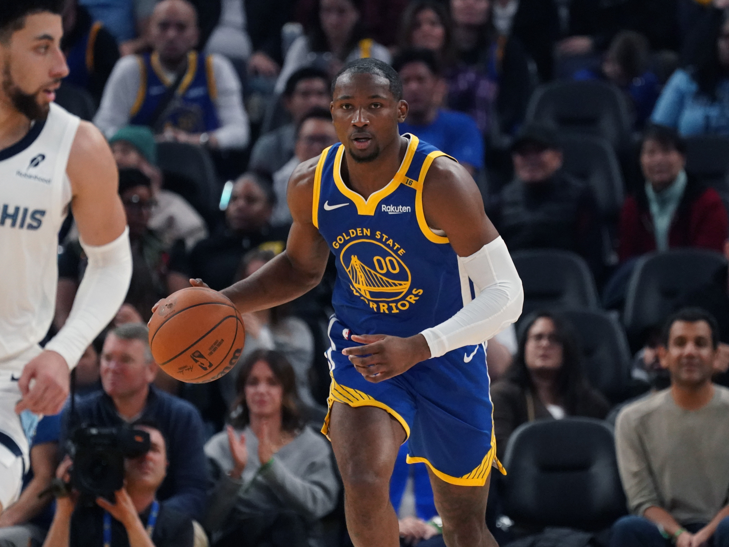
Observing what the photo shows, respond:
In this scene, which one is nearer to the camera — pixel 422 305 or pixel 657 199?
pixel 422 305

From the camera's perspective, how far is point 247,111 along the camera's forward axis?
1979cm

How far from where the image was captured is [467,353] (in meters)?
7.87

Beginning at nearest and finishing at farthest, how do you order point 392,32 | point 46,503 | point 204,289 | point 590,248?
1. point 204,289
2. point 46,503
3. point 590,248
4. point 392,32

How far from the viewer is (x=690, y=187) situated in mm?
15925

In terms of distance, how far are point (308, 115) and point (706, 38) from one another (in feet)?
12.8

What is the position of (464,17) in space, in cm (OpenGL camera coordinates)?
(86, 220, -1853)

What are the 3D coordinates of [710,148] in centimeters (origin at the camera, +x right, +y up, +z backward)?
(275, 99, -1712)

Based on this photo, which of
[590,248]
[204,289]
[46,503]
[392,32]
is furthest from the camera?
[392,32]

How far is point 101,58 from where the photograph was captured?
1868 cm

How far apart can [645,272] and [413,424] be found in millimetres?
6820

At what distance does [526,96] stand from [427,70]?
3103mm

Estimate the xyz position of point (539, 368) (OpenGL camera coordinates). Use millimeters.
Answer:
(1038, -563, -12796)

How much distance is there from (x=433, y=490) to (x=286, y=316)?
5166 millimetres

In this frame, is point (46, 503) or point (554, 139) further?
point (554, 139)

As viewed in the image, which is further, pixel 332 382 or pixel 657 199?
pixel 657 199

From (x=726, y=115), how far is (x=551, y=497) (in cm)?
688

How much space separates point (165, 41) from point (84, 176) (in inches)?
378

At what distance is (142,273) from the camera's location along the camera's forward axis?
13.1 meters

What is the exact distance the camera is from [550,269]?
48.4 feet

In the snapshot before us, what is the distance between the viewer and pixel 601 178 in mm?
17027

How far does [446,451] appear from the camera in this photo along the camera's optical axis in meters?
7.87

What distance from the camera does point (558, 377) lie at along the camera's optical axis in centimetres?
1297
